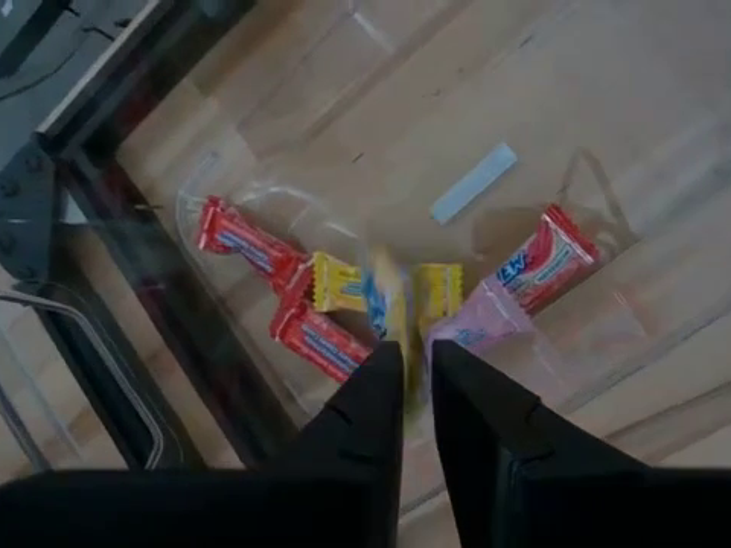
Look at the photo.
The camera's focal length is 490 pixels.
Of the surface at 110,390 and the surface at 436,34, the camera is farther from the surface at 110,390.
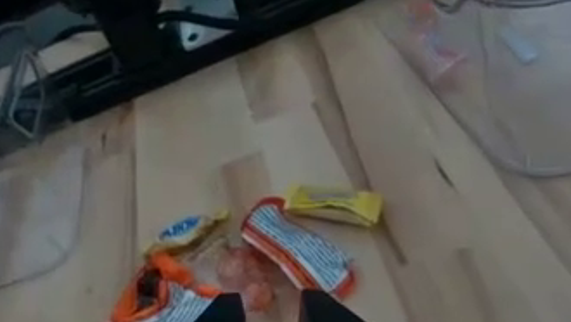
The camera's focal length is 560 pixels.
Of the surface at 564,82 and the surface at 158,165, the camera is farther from the surface at 158,165.
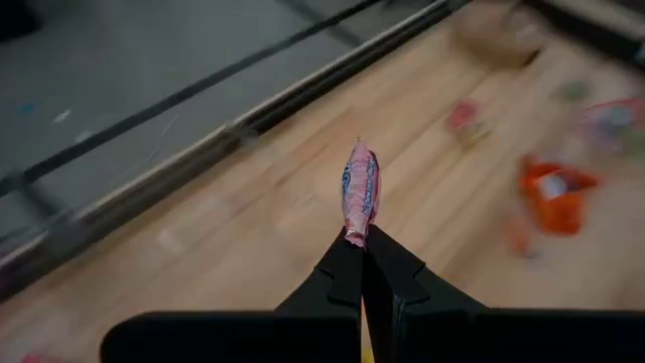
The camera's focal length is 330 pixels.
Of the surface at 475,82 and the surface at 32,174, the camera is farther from the surface at 32,174.
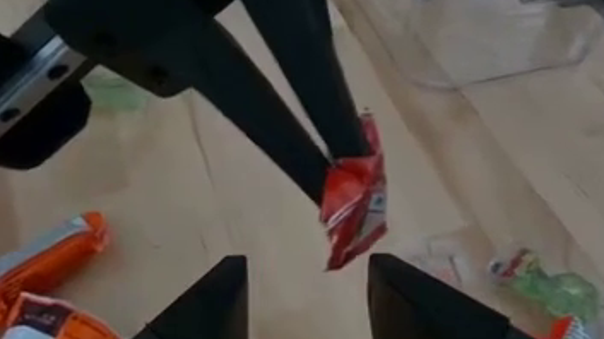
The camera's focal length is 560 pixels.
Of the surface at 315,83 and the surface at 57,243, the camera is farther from the surface at 57,243.
